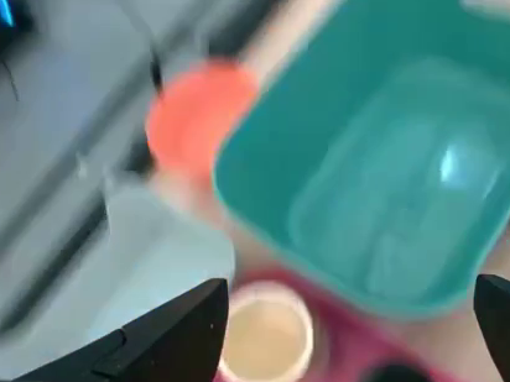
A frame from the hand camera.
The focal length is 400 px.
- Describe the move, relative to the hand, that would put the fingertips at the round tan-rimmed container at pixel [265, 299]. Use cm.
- 3.7 centimetres to the left, then 6.8 centimetres down, then 10.6 centimetres forward
